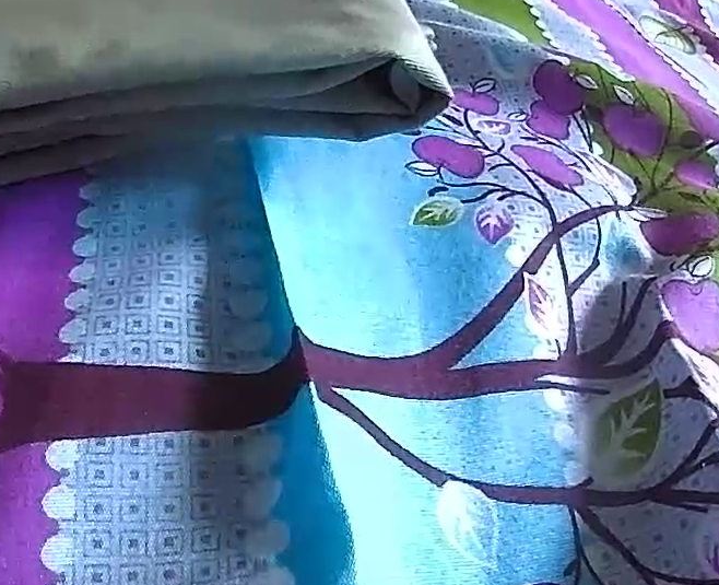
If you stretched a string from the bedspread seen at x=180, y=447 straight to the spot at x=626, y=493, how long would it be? It comes to 3.6 in.
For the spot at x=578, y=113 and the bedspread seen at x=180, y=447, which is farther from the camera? My answer is the spot at x=578, y=113.
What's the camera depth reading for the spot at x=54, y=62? About 4.5 in from the camera.
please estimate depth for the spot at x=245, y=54 The spot at x=245, y=54 sits about 4.9 in away.
